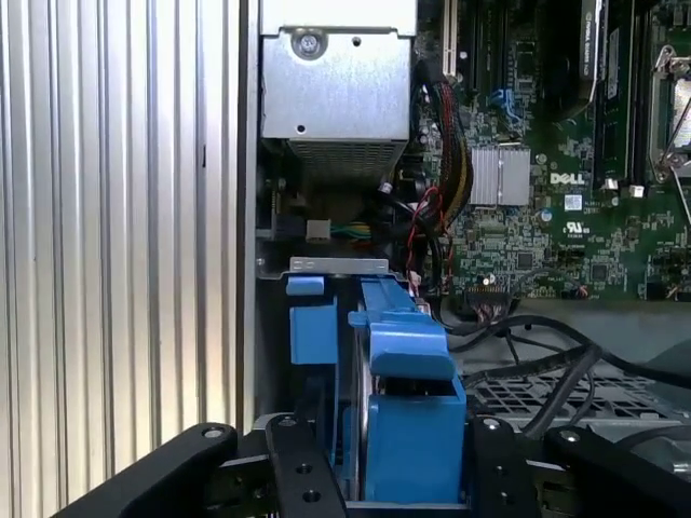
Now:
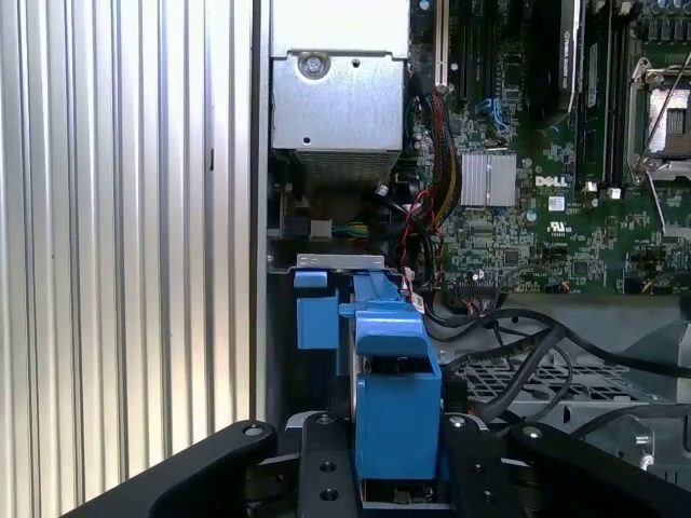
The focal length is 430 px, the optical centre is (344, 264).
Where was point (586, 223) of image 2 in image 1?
[605, 224]
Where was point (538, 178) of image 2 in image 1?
[553, 175]
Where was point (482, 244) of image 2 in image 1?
[493, 246]
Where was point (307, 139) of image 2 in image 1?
[301, 127]
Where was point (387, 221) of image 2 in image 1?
[390, 221]
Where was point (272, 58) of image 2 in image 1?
[262, 36]
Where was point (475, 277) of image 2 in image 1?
[486, 282]
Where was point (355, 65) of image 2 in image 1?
[356, 44]
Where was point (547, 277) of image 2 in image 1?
[563, 282]
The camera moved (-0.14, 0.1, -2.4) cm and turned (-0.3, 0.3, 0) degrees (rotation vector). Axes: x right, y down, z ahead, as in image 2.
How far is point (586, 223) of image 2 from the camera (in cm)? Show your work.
Match in image 1: (605, 224)
Lens distortion: small
With the camera's turn undone = (605, 224) rotated by (0.3, -0.3, 0) degrees = (602, 222)
Disparity in x = 602 − 586 = 16 px
Pixels from centre = 602 − 344 = 258 px
Depth = (focal length × move right − pixels from centre × move ahead) ÷ disparity = (430 × (-0.14) − 258 × (-2.4)) ÷ 16 = (-60.2 − (-619.2)) ÷ 16 = 559 ÷ 16 = 34.9 cm
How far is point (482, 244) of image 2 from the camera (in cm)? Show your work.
Match in image 1: (493, 246)
Lens distortion: small
With the camera's turn undone = (493, 246) rotated by (0.3, -0.3, 0) degrees = (491, 244)
Disparity in x = 491 − 482 = 9 px, too small to triangulate
Estimated depth ≈ 34.8 cm
